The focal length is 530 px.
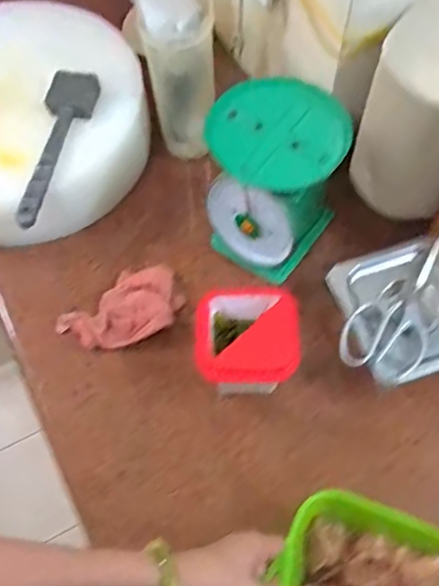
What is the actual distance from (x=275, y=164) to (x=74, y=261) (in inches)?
13.23

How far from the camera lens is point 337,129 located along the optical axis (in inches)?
24.55

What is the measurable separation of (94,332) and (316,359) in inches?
11.75

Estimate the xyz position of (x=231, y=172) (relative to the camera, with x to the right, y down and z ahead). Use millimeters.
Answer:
(14, -137, 626)

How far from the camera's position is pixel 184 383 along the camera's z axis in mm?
678

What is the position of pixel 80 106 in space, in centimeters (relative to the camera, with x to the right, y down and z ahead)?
(-19.4, -25.6, 76.9)

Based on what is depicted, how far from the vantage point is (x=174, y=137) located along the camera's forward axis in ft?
2.671

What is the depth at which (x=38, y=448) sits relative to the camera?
1.493 meters

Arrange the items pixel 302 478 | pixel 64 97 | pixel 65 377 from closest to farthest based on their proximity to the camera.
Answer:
1. pixel 302 478
2. pixel 65 377
3. pixel 64 97

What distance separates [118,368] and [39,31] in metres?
0.494

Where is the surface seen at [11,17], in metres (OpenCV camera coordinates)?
(-0.309, -0.404, 0.837)

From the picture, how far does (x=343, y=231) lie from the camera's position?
77.1cm

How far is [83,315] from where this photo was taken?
2.355 ft

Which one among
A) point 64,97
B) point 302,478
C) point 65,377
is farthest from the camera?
point 64,97

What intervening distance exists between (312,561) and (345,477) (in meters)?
0.116

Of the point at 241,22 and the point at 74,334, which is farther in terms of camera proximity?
the point at 241,22

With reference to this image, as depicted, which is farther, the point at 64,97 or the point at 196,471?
the point at 64,97

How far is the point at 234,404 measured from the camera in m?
0.664

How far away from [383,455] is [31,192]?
55.0 centimetres

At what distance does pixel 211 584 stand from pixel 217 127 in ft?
1.600

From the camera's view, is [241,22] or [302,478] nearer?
[302,478]

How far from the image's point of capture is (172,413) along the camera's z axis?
0.667 metres

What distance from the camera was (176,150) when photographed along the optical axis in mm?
824
